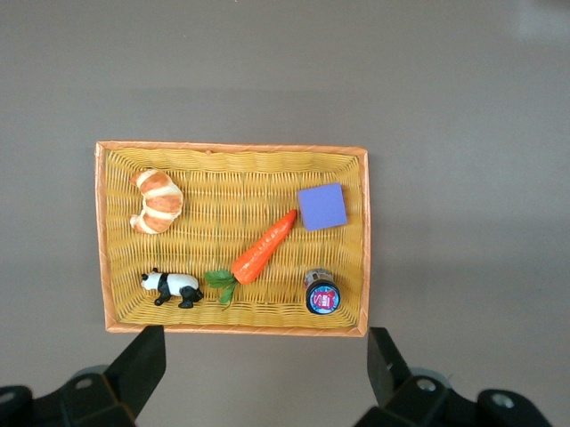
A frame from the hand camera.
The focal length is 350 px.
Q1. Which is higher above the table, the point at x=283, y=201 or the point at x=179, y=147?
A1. the point at x=179, y=147

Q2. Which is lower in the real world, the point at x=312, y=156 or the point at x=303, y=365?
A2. the point at x=303, y=365

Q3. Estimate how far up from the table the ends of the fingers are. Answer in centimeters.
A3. 40.7 cm

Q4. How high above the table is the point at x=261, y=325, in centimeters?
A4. 5.8 cm

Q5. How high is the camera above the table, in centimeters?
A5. 56.6 cm

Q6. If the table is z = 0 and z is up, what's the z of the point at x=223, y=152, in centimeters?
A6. 5.7 cm

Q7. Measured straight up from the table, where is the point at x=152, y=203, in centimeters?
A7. 5.5 cm

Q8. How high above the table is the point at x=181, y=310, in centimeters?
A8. 2.6 cm

